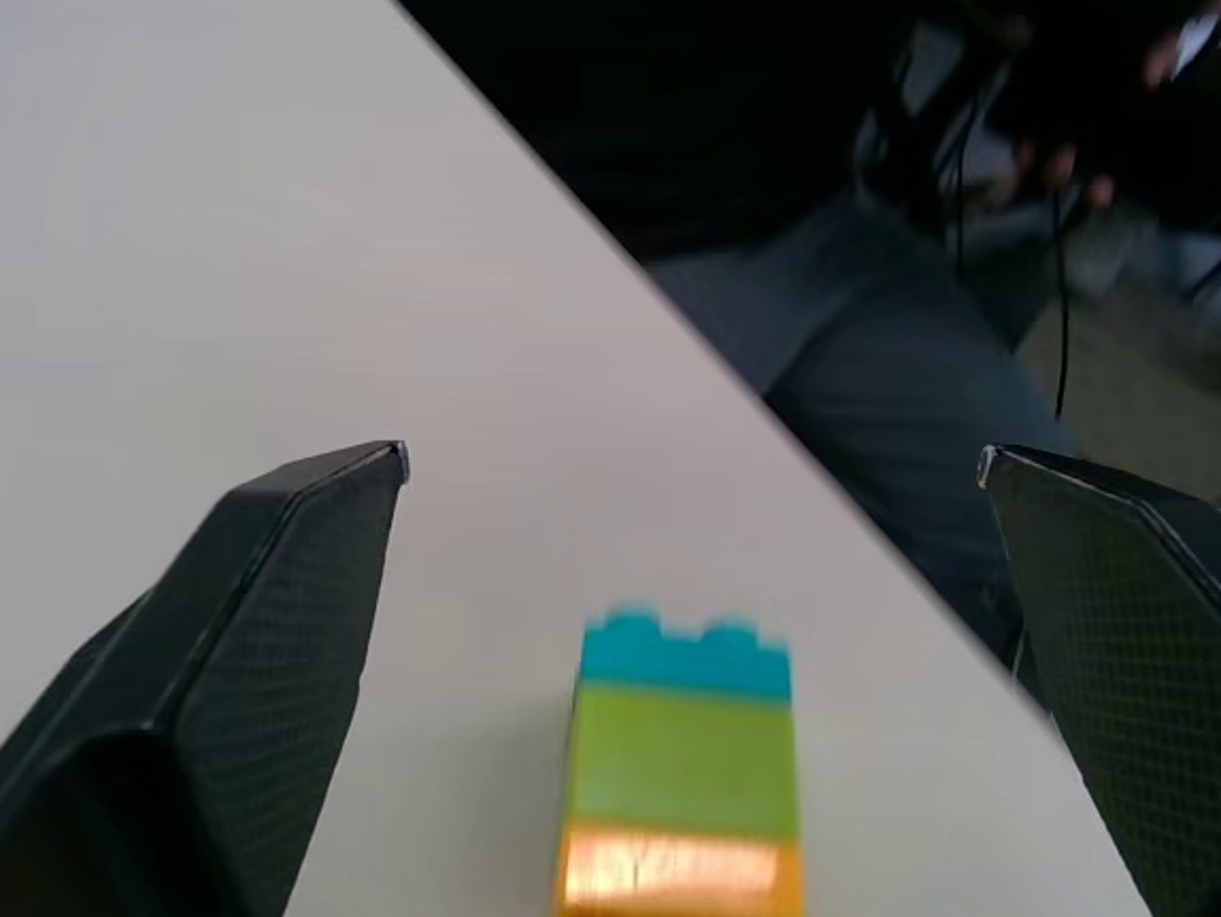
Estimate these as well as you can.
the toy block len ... 3.1 centimetres
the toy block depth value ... 11.1 centimetres
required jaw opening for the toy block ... 1.7 centimetres
